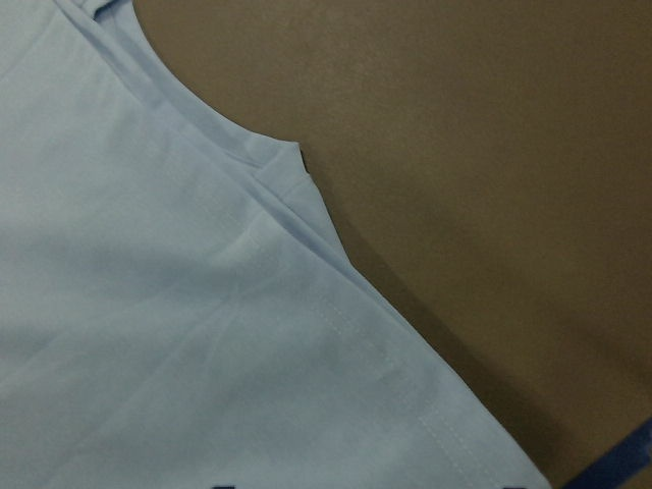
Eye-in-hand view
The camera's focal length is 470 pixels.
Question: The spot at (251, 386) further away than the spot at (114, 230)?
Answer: No.

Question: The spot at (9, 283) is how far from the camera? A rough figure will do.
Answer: 25 cm.

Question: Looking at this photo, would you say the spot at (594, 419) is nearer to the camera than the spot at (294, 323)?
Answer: Yes.

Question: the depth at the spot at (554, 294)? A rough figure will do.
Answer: 18 cm.

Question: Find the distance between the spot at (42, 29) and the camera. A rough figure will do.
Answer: 30 cm.

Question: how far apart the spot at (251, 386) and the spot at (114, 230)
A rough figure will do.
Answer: 11 cm.

